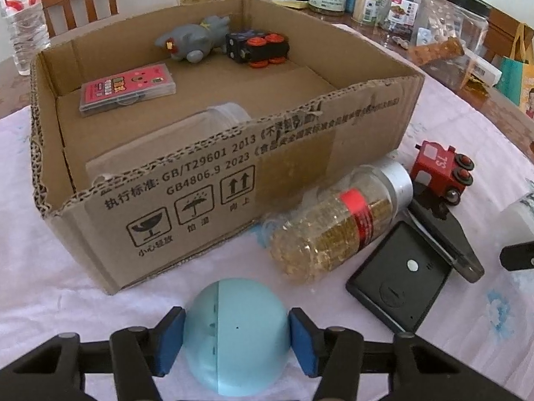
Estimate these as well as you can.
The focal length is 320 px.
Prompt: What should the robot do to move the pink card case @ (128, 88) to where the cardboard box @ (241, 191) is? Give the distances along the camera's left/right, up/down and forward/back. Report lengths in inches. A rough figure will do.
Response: right by 4 / down by 4 / back by 3

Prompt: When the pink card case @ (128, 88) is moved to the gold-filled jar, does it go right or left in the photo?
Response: right

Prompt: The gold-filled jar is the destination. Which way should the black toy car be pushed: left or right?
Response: right

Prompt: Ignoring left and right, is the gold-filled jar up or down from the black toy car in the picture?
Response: down

